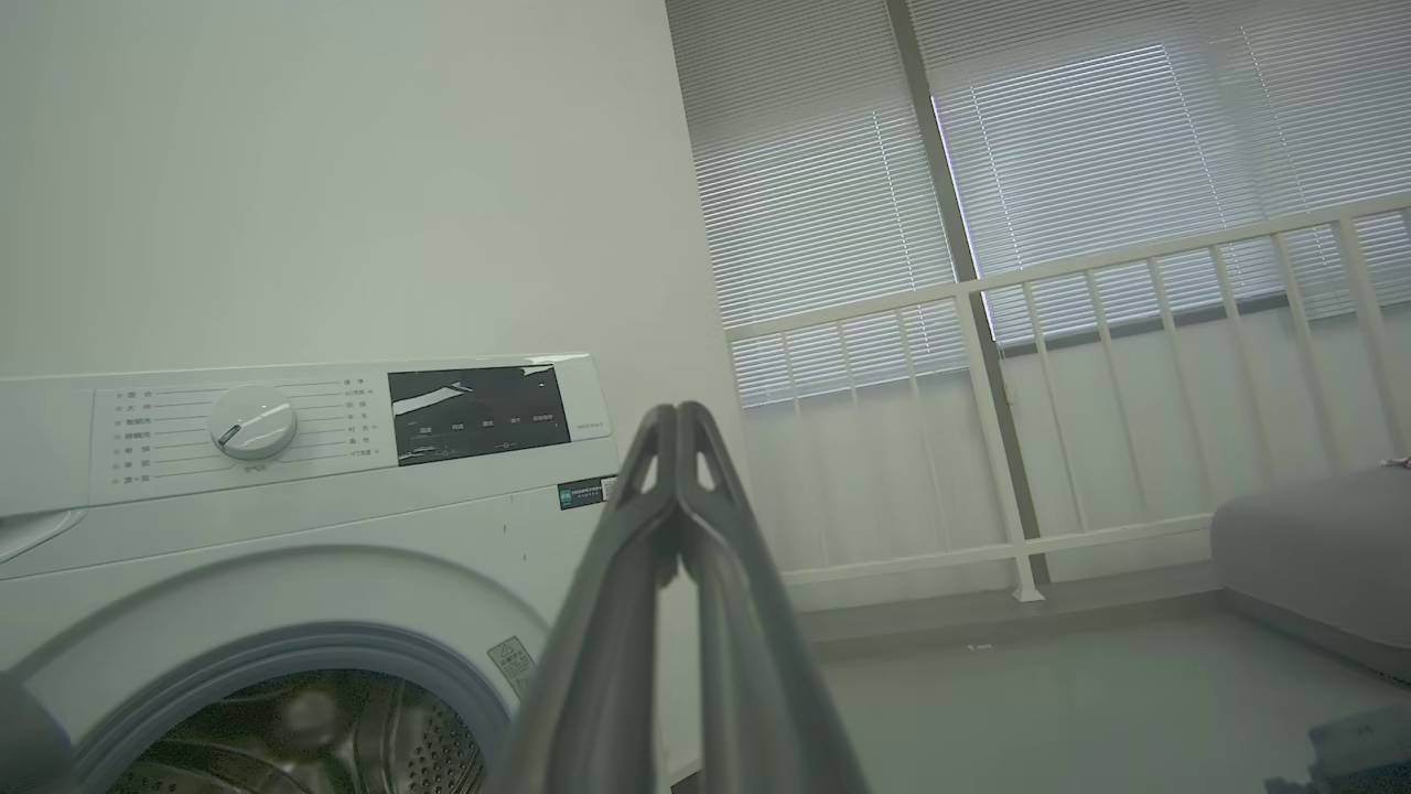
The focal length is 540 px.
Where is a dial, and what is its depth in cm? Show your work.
Pixel: (251, 426)
Edge pixels: (251, 385), (251, 459)
Span in pixels = 459 - 385 = 74 px
Physical span ≈ 5.5 cm
Distance from the camera = focal length * physical span / span in pixels = 540 * 5.5 / 74 = 40.1 cm
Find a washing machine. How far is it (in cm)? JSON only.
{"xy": [295, 533], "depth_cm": 40.1}
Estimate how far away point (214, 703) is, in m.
0.370
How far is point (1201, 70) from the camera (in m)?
1.549
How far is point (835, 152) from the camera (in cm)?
180.0
